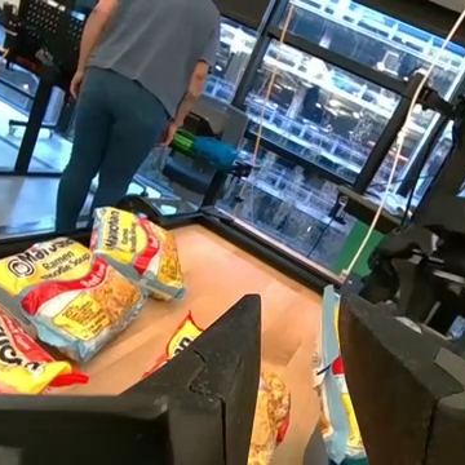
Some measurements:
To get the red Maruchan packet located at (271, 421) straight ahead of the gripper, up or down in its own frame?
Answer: Down.
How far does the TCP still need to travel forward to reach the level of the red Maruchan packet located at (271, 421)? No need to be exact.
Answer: ~0.15 metres.
